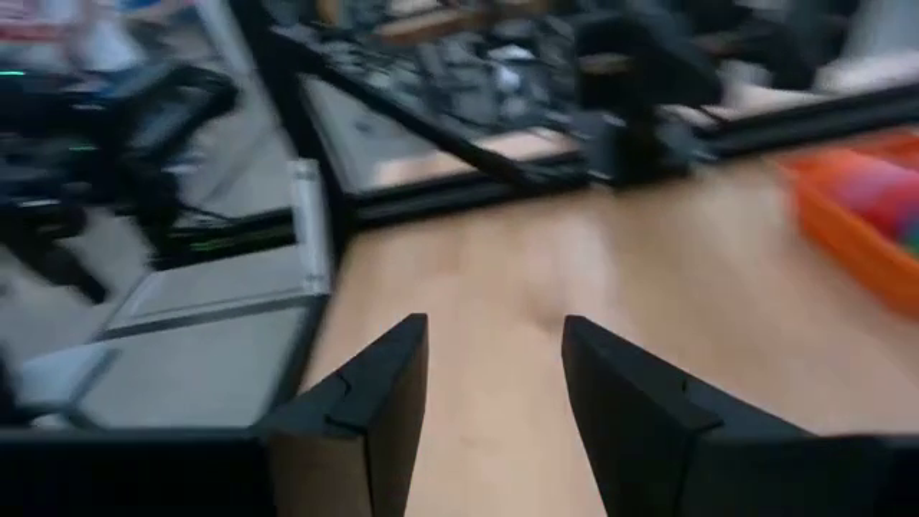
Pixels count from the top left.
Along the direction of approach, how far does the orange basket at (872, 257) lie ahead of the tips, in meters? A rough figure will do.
0.20 meters

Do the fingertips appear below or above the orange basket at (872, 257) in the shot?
Below

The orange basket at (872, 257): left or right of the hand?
Right

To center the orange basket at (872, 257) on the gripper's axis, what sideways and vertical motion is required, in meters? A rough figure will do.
Right by 0.27 meters and down by 0.06 meters

